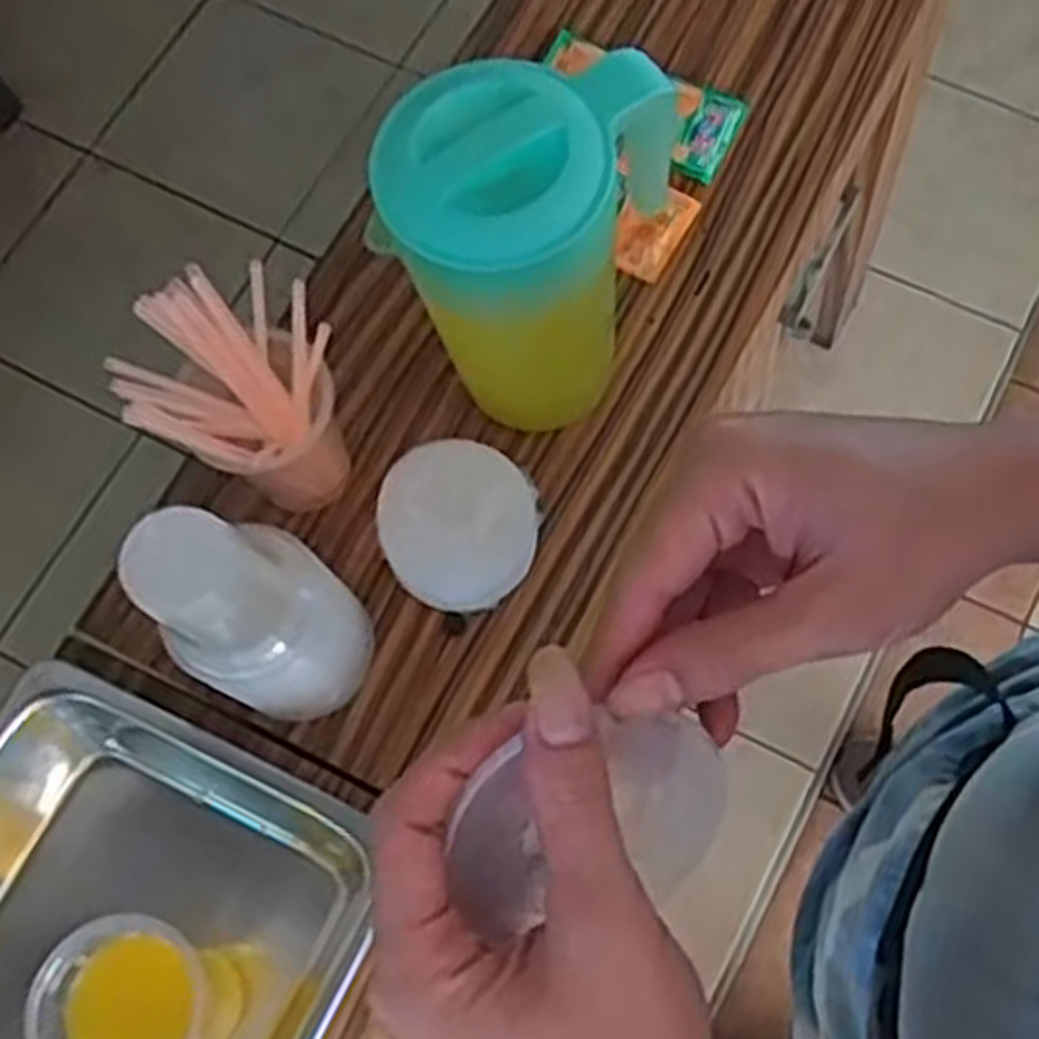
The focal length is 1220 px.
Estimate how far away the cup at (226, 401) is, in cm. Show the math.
Edges: (259, 261), (259, 491)
Real size ≈ 13.7 cm
Apparent size = 491 - 261 = 230 px
Depth = focal length * real size / apparent size = 1220 * 13.7 / 230 = 72.7 cm
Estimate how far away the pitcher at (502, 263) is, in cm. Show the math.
Edges: (521, 60), (521, 431)
Real size ≈ 21.4 cm
Apparent size = 431 - 60 = 371 px
Depth = focal length * real size / apparent size = 1220 * 21.4 / 371 = 70.4 cm
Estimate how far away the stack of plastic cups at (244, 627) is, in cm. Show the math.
Edges: (121, 546), (368, 669)
Real size ≈ 15.1 cm
Apparent size = sqrt((368 - 121)^2 + (669 - 546)^2) = 276 px
Depth = focal length * real size / apparent size = 1220 * 15.1 / 276 = 66.7 cm
